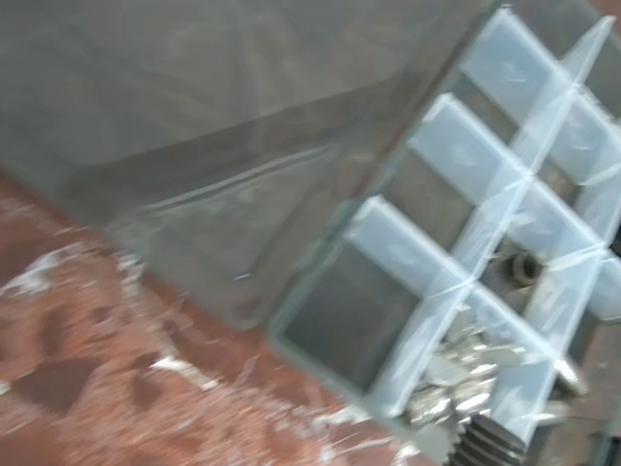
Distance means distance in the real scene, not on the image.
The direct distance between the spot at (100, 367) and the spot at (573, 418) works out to 26 centimetres.
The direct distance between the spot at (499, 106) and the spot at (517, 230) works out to 9 centimetres.
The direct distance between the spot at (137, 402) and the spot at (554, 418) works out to 23 centimetres.
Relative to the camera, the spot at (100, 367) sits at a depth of 25 centimetres.
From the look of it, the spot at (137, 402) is 25 centimetres from the camera.
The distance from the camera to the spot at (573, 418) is 27 centimetres.
